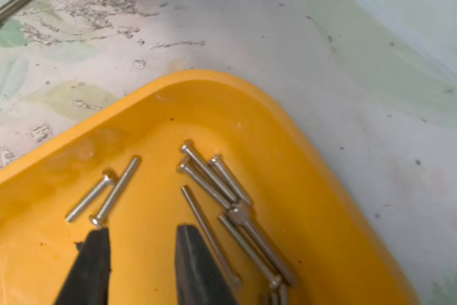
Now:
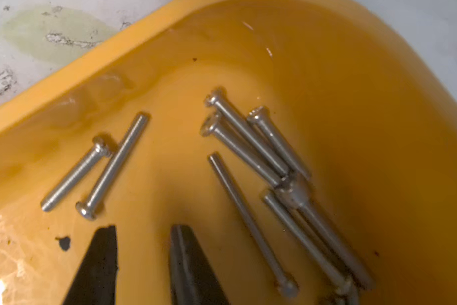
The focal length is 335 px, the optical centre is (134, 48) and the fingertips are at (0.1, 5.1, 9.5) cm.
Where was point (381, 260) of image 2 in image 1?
[303, 267]
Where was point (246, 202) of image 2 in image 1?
[206, 220]
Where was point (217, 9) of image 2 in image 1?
[181, 86]
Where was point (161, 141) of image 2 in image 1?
[149, 175]
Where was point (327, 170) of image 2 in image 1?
[262, 200]
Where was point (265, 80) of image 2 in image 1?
[220, 137]
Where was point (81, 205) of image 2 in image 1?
[93, 217]
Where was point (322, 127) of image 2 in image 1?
[255, 166]
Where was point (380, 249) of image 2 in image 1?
[302, 258]
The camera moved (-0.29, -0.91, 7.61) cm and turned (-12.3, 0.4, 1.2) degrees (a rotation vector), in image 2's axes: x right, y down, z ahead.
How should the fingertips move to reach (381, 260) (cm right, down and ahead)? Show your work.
Match in image 1: (303, 267)
Lens distortion: small
Without the rotation = (303, 267) rotated by (12.3, -0.4, -1.2) degrees = (286, 172)
Parallax in x = 286 - 381 = -95 px
Pixels from centre = 286 - 134 = 152 px
Depth = (focal length * move right - pixels from centre * move ahead) / parallax = (335 * (-0.29) - 152 * 7.61) / (-95) = (-97.15 - 1156.72) / (-95) = -1253.87 / (-95) = 13.2 cm
Right of the camera: about 9.7 cm
Down from the camera: about 7.7 cm
From the fingertips = (right, down, depth) - fingertips = (9.7, 7.7, 13.2) - (0.1, 5.1, 9.5) = (9.6, 2.6, 3.7) cm
Would closing now pinch that exact spot? no
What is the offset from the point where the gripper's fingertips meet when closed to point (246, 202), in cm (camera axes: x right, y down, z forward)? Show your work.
Match in image 1: (206, 220)
Lens distortion: small
Without the rotation = (206, 220) rotated by (12.3, -0.4, -1.2) degrees = (201, 135)
Parallax in y = 135 - 202 = -67 px
Pixels from centre = 135 - 48 = 87 px
Depth = (focal length * move down - pixels from centre * move ahead) / parallax = (335 * (-0.91) - 87 * 7.61) / (-67) = (-304.85 - 662.07) / (-67) = -966.92 / (-67) = 14.4 cm
Right of the camera: about 4.8 cm
Down from the camera: about 6.1 cm
From the fingertips = (right, down, depth) - fingertips = (4.8, 6.1, 14.4) - (0.1, 5.1, 9.5) = (4.7, 1.0, 4.9) cm
Would closing now pinch that exact spot? no
